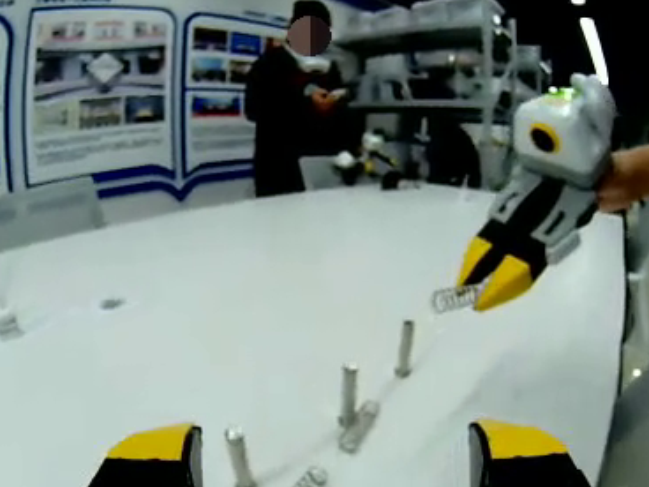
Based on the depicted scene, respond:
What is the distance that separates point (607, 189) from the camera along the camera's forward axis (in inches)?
9.56

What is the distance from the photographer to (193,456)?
8.7 cm

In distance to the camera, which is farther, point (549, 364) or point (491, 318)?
point (491, 318)

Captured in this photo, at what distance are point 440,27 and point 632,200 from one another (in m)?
2.46

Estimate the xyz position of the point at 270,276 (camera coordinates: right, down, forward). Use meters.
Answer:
(-0.089, 0.054, 0.613)

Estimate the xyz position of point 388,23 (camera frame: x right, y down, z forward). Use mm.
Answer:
(483, -1681, 2475)

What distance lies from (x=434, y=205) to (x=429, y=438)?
3.539ft

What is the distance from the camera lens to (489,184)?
2121 mm

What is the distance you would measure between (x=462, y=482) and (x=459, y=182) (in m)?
2.10

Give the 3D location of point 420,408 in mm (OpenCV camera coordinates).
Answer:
(85, 146, 301)

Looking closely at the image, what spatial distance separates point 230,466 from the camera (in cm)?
23.7

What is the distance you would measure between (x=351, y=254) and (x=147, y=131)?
1.89m

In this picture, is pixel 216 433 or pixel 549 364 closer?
pixel 216 433

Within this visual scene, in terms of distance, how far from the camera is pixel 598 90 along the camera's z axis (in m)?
0.20

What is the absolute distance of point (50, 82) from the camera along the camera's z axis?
152.2cm

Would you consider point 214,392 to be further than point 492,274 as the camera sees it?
Yes

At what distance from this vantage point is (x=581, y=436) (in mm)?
235

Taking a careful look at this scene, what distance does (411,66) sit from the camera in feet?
11.69

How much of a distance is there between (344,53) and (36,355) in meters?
3.25

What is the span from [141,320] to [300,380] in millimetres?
249

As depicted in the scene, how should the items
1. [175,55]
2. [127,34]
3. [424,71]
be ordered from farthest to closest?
[424,71], [175,55], [127,34]

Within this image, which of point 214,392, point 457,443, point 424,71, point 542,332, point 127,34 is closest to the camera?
point 457,443

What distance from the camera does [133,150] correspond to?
6.602 feet
